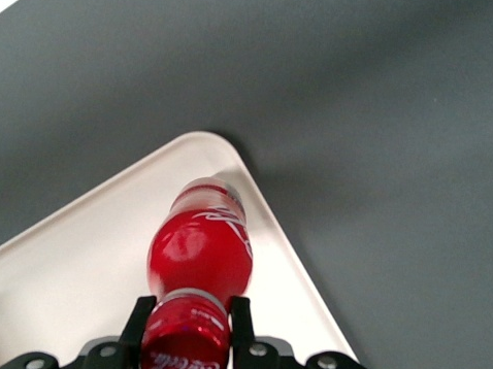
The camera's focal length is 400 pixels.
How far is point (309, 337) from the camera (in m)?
0.305
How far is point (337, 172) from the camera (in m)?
0.300
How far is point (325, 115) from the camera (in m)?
0.298
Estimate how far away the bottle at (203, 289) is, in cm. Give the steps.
Physical size ~ 3.9 cm
Endpoints: (150, 285), (243, 292)
Size in the image = sqrt((243 - 150)**2 + (292 - 285)**2) = 93 px
Depth = focal length * physical size / size in the image = 400 * 3.9 / 93 = 16.8 cm
